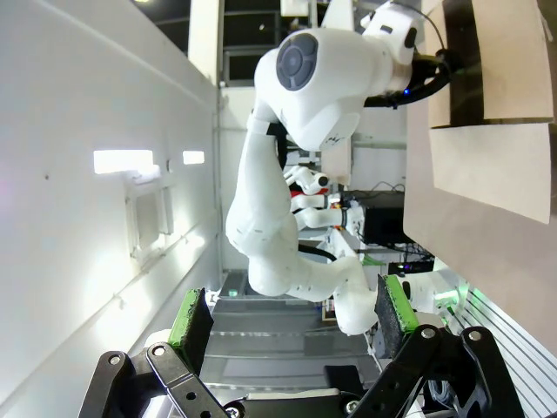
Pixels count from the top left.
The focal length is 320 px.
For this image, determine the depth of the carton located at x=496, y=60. 0.33 m.
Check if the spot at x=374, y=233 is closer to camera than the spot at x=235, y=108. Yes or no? Yes.
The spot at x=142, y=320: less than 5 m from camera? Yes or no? Yes.
